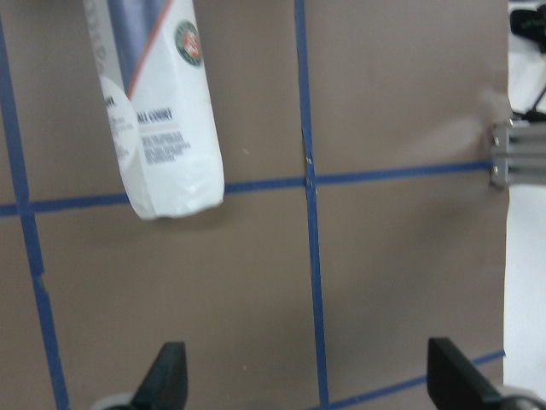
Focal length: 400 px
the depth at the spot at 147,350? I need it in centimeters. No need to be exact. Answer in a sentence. The z-distance from the camera to the spot at 147,350 is 35cm.
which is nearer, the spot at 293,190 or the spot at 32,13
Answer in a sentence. Looking at the spot at 293,190 and the spot at 32,13, the camera sits closer to the spot at 32,13.
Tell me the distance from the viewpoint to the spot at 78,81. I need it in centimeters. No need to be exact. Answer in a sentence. Along the camera's viewing axis, the spot at 78,81 is 31cm out.
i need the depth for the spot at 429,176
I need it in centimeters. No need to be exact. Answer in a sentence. The distance from the camera to the spot at 429,176 is 42cm.
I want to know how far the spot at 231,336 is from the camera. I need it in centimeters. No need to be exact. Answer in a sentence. In camera coordinates, the spot at 231,336 has a depth of 37cm.
